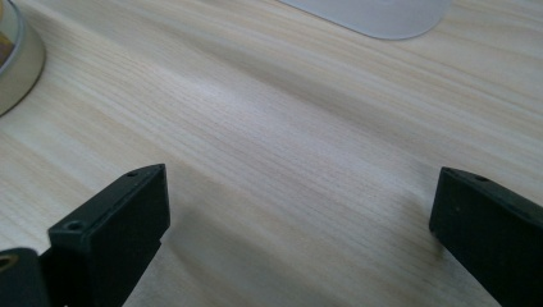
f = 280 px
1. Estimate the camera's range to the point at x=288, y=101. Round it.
approx. 12 centimeters
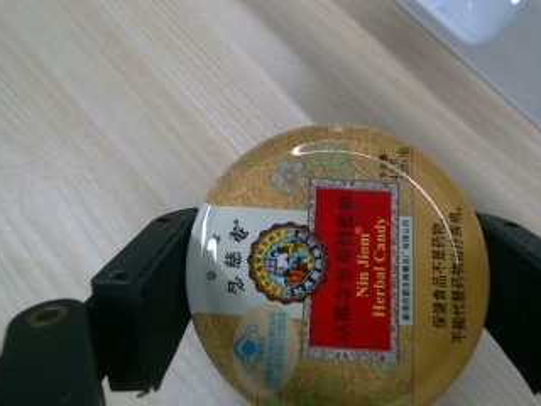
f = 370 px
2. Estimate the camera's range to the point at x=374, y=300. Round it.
approx. 8 centimeters
